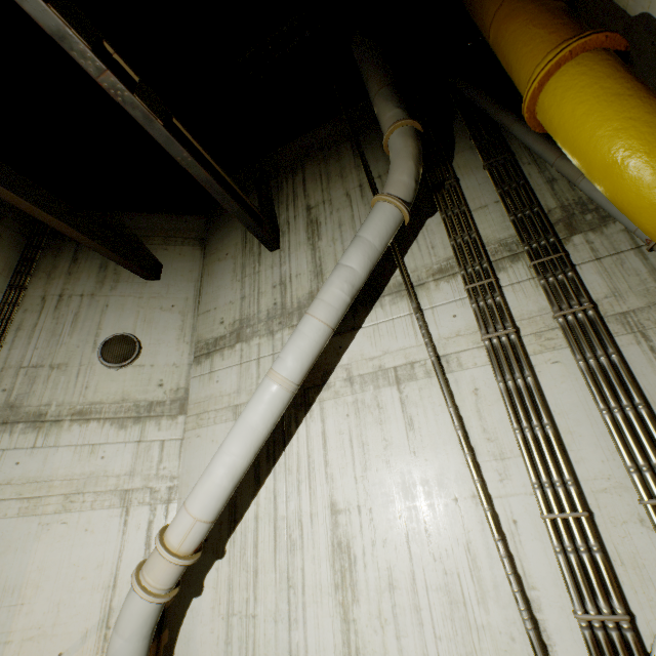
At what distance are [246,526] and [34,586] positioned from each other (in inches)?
134

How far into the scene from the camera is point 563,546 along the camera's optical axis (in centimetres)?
350

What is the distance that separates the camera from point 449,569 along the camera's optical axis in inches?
151

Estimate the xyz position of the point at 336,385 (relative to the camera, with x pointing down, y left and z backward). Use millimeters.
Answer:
(955, -144, -5410)

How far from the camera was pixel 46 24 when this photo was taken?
3.74 m

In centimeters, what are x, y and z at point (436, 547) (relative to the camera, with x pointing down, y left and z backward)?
(267, -131, -398)

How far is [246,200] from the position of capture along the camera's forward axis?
6645 mm

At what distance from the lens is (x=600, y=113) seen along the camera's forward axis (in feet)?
10.1

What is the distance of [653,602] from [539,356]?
2.53 m

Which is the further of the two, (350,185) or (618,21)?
(350,185)

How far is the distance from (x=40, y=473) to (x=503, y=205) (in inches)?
358

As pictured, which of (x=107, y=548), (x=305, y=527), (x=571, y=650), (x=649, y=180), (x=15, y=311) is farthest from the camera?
(x=15, y=311)

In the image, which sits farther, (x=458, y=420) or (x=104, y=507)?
(x=104, y=507)

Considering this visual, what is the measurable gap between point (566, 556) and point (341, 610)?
2707 millimetres

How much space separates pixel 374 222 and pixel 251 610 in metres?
5.77

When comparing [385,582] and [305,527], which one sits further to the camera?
[305,527]

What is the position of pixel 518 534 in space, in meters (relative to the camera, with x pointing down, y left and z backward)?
(2.33, -2.14, -3.70)

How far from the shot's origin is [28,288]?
7375mm

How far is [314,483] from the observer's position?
16.2ft

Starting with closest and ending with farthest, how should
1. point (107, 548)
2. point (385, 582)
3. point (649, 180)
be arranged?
point (649, 180)
point (385, 582)
point (107, 548)

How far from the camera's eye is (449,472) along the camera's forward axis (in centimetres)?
423

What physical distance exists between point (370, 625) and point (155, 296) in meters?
7.38

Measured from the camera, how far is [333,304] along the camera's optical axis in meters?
4.55
